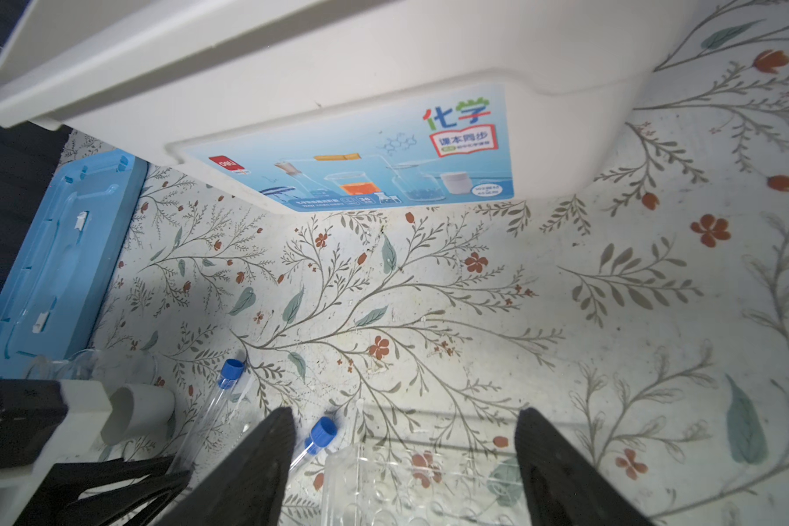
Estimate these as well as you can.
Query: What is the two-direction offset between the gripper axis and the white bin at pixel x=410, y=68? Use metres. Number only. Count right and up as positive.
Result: (0.003, 0.096)
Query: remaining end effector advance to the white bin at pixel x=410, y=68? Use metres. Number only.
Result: 0.053
